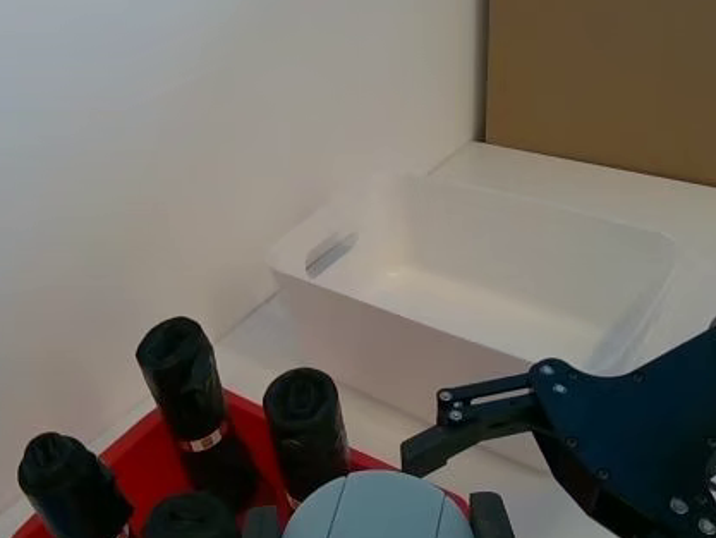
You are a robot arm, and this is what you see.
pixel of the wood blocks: wood blocks not found
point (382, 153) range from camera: 84.1 cm
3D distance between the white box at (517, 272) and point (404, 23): 34.7 cm
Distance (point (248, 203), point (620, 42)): 52.0 cm
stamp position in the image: stamp not visible
